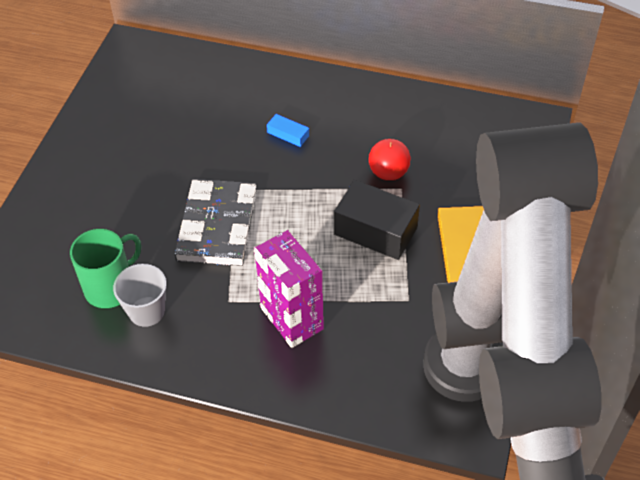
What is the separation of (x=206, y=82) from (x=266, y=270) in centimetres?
62.2

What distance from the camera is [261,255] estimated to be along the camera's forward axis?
1.55 m

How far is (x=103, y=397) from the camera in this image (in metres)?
2.50

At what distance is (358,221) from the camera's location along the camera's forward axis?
172.0cm

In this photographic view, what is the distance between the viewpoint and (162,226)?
1806 millimetres

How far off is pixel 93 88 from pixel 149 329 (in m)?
0.61

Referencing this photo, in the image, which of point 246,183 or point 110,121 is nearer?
point 246,183

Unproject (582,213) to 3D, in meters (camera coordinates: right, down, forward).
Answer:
(0.753, -0.076, 2.832)

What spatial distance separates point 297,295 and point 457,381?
11.38 inches

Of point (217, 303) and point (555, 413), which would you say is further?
point (217, 303)

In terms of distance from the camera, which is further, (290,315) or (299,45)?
(299,45)

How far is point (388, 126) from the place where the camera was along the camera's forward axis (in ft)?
6.40

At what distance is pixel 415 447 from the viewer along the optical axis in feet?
5.04

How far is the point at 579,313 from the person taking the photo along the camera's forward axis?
2070mm

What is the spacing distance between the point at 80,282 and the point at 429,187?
0.66m

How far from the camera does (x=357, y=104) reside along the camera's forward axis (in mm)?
1988

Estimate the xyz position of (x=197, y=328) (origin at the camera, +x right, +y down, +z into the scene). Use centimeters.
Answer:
(-20.7, 15.0, 167.2)
